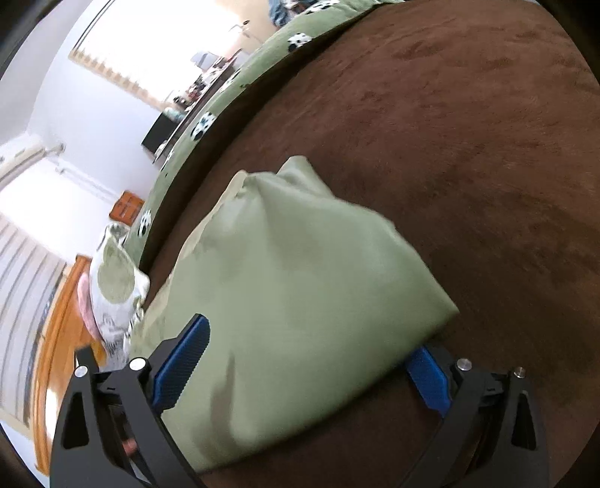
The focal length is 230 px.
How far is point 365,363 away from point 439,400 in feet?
0.128

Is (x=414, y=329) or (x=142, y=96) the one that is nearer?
(x=414, y=329)

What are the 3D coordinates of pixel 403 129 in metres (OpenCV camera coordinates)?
(0.087, -0.101, 0.159)

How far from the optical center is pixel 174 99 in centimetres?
146.7

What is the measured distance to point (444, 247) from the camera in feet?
0.331

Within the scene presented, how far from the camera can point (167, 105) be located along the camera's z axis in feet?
4.903

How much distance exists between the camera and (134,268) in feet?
2.206

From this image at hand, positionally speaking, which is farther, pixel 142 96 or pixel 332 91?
pixel 142 96

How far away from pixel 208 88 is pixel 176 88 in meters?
0.504

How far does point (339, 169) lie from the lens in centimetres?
19.7

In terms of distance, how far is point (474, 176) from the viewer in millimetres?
100

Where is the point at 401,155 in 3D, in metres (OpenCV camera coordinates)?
(0.076, -0.070, 0.149)

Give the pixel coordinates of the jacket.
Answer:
(300, 282)

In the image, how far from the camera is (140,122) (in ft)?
4.916

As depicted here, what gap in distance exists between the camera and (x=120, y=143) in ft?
5.039

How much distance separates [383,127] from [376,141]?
0.020 metres
